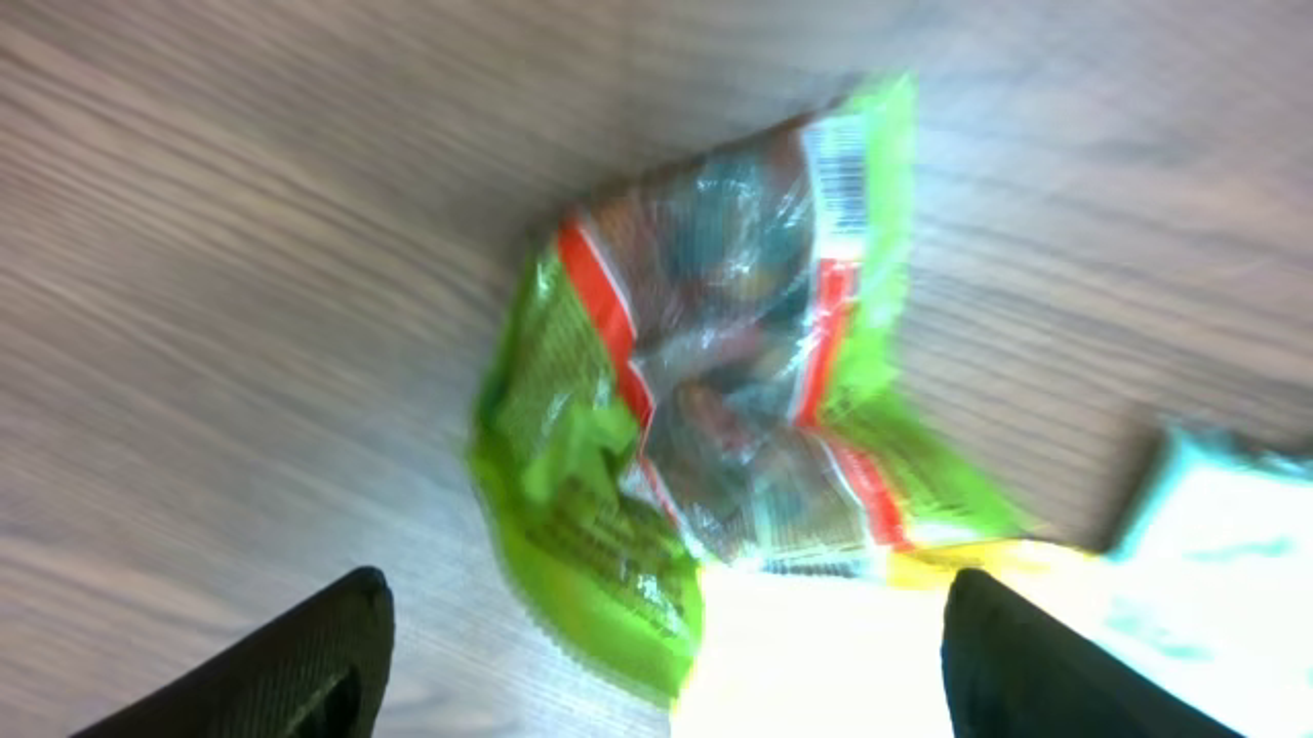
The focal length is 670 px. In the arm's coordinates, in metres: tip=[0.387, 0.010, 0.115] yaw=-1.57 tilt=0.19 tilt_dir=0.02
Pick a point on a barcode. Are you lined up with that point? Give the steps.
Barcode: pixel (836, 134)
Spot straight below the gripper: (657, 428)
Error right in the image ≈ 0.045 m
Error up in the image ≈ 0.072 m
Image right, in the arm's axes = (cos(yaw), sin(yaw)) = (cos(-1.57), sin(-1.57)) = (0.001, -1.000)
Image up, in the arm's axes = (-sin(yaw), cos(yaw)) = (1.000, 0.001)
Move = error right * image right + error up * image up = 0.045 * (0.001, -1.000) + 0.072 * (1.000, 0.001) = (0.072, -0.045) m
Goal = tip + move = (0.387, 0.010) + (0.072, -0.045) = (0.459, -0.035) m
Length of the move = sqrt(0.072^2 + (-0.045)^2) = 0.085 m
Lined up (within 0.02 m)? 0.085 >= 0.02, so no
